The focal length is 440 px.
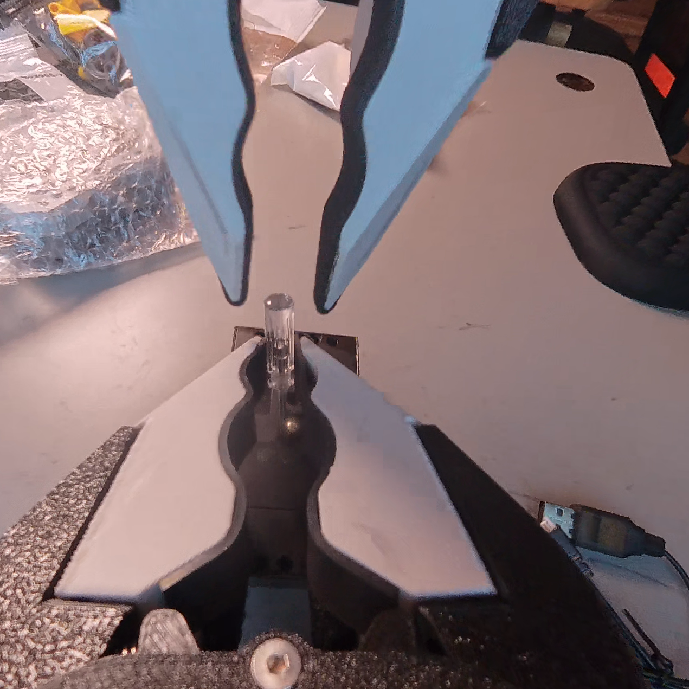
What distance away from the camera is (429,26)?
0.088m

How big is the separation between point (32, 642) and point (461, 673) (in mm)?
55

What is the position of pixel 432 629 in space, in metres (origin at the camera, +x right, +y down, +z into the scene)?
(0.012, 0.040, 0.059)

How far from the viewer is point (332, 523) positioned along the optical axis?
0.072m

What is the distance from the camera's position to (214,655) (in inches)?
1.88

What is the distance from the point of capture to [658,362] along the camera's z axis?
264 mm

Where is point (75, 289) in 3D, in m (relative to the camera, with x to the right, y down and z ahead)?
(-0.144, -0.027, 0.217)

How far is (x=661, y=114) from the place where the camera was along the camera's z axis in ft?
3.085

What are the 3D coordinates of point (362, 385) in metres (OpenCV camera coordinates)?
(0.003, 0.012, 0.112)

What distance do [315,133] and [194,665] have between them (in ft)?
1.190

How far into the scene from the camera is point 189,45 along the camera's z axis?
0.081m

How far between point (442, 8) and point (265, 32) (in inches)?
14.97

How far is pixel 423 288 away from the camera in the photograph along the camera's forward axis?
267mm

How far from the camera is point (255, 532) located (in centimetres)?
13.9

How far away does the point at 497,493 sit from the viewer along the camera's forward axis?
82 millimetres
